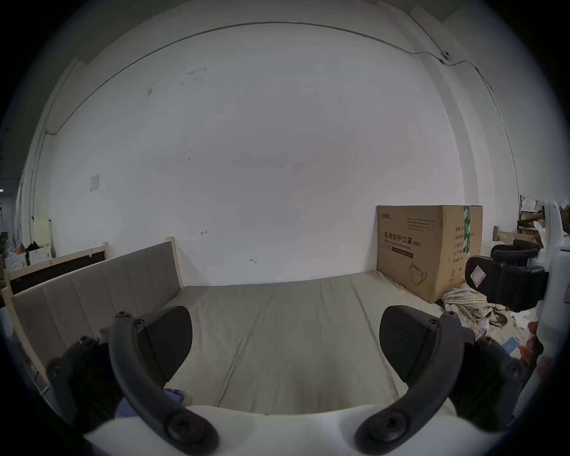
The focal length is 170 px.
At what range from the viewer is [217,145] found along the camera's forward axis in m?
1.029

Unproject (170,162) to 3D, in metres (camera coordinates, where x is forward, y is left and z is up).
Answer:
(1.009, 0.855, 0.497)

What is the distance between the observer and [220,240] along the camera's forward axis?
43.14 inches

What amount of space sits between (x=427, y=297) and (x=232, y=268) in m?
1.213

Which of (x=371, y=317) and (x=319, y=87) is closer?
(x=371, y=317)

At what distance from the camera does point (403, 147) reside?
110.2 cm

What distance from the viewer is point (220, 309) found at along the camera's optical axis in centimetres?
78.5

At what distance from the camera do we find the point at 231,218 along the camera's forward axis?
42.82 inches

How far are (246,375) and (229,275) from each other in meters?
0.798

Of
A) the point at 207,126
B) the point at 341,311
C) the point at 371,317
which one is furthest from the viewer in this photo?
the point at 207,126

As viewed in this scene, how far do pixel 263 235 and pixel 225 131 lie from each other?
31.12 inches

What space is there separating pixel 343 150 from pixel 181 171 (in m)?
1.180

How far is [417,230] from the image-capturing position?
733 mm

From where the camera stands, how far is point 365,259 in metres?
1.182

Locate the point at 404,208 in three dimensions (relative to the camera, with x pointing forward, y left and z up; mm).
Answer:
(837, -708, 120)

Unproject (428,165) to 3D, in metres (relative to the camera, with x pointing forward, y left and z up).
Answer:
(1.121, -1.321, 0.583)

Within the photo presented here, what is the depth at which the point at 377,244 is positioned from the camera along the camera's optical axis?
46.15 inches

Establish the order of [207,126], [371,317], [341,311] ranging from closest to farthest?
[371,317]
[341,311]
[207,126]

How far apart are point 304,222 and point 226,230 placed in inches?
20.80

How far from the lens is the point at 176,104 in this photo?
0.954 meters

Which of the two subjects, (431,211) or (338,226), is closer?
(431,211)

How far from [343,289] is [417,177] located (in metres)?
1.157

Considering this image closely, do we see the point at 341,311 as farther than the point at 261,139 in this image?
No
